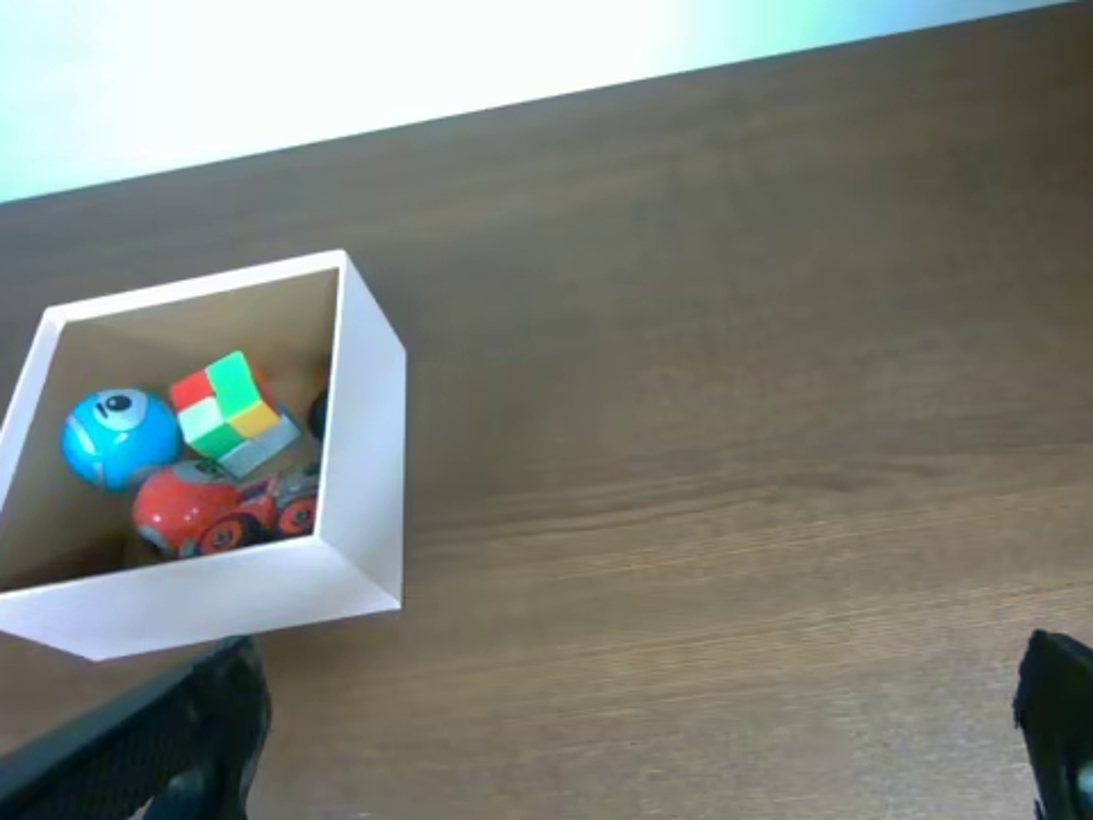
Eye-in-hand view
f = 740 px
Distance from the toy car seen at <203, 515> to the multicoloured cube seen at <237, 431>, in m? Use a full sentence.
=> From the multicoloured cube seen at <237, 431> to the toy car seen at <203, 515> it is 0.062 m.
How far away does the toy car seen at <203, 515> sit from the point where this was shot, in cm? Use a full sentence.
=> The camera is separated from the toy car seen at <203, 515> by 41.3 cm.
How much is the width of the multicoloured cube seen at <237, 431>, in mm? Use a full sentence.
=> The physical width of the multicoloured cube seen at <237, 431> comes out to 52 mm.
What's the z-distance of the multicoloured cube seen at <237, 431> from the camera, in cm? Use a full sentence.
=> Relative to the camera, the multicoloured cube seen at <237, 431> sits at a depth of 45.5 cm.
